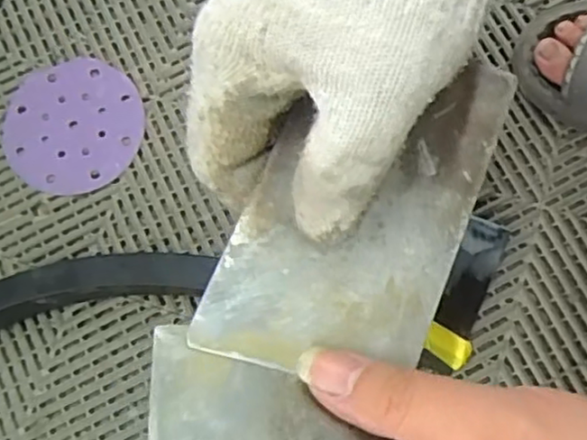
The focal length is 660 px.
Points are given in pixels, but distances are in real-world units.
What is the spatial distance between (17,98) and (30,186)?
0.092 metres

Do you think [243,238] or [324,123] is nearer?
[324,123]

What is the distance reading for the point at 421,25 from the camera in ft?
0.601

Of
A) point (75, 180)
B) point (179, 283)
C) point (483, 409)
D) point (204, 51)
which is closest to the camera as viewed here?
point (483, 409)

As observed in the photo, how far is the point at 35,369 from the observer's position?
0.622 m

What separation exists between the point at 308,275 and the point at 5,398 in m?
0.493

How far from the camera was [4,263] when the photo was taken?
2.112ft

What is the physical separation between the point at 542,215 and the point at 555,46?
0.520 ft

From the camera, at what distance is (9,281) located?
597 mm

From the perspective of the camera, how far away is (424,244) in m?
0.233

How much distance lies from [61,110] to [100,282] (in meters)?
0.192

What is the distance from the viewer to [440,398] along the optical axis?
19.0 cm

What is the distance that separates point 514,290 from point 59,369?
42.4 cm

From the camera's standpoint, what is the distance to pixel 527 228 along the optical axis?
609 mm

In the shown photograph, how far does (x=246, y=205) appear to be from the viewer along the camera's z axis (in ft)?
0.765

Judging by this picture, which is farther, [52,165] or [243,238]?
[52,165]

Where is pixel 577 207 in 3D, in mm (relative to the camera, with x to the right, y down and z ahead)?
(266, -11, 609)

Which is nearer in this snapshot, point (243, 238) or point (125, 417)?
point (243, 238)

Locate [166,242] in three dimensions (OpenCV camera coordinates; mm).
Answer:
(-122, 22, 644)

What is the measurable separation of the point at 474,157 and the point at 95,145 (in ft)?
1.644

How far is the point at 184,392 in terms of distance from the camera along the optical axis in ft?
0.684

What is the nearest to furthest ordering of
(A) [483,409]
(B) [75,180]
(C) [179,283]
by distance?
(A) [483,409]
(C) [179,283]
(B) [75,180]

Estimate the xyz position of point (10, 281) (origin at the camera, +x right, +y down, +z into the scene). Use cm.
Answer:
(-24.9, 5.4, 59.7)
